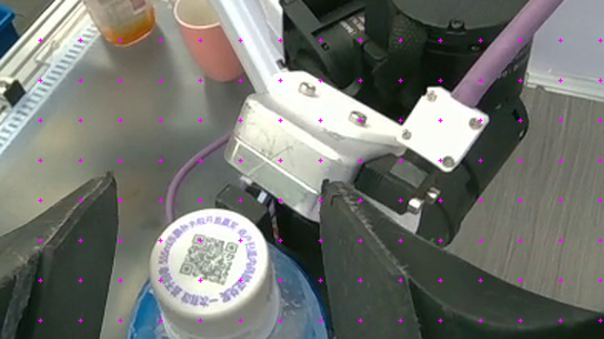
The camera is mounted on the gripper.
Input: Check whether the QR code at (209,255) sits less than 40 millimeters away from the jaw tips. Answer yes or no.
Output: Yes.
